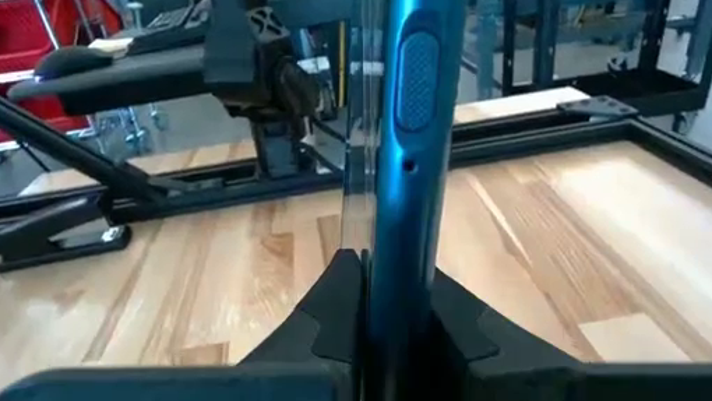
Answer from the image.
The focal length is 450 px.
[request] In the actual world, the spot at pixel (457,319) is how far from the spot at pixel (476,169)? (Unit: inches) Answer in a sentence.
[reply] Measured in 3D, the distance from the spot at pixel (457,319) to the spot at pixel (476,169) is 16.7 inches.
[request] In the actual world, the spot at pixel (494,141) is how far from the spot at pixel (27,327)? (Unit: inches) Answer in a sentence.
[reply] Measured in 3D, the distance from the spot at pixel (494,141) to the spot at pixel (27,327) is 18.3 inches.
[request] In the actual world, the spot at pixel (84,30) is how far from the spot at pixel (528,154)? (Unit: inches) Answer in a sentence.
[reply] Measured in 3D, the distance from the spot at pixel (84,30) to the spot at pixel (528,154) is 95.7 inches.
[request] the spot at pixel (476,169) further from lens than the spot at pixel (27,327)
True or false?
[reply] True.
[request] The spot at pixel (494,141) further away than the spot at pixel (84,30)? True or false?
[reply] False.
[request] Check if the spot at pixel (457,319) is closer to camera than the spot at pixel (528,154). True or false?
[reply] True.
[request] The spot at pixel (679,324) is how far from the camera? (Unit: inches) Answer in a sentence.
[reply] In camera coordinates, the spot at pixel (679,324) has a depth of 10.8 inches.
